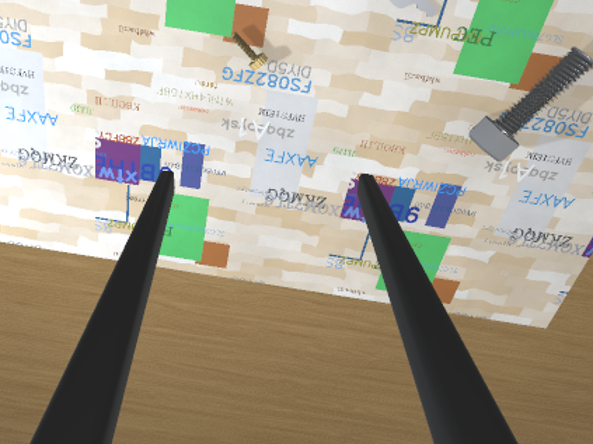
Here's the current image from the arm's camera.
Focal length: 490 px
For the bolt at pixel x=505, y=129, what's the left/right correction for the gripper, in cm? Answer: 18.2 centimetres to the right
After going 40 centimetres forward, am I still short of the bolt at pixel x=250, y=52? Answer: no
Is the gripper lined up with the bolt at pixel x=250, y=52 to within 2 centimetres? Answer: no
